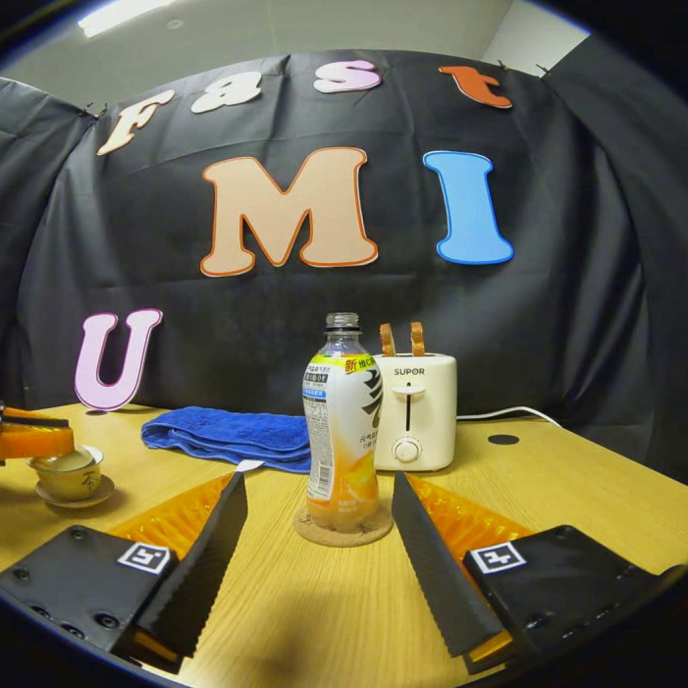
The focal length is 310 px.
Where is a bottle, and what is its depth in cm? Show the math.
Location: (341, 424)
Opposite edges: (307, 423), (379, 423)
Apparent size = 379 - 307 = 72 px
Physical size ≈ 4.5 cm
Distance from the camera = focal length · physical size / apparent size = 310 · 4.5 / 72 = 19.4 cm
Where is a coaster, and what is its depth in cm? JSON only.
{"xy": [344, 528], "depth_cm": 19.1}
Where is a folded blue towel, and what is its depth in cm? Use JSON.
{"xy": [232, 438], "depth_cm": 36.9}
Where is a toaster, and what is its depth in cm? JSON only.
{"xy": [416, 411], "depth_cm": 28.8}
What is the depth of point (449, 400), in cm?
28.6
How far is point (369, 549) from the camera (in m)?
0.176
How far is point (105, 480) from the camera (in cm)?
22.6
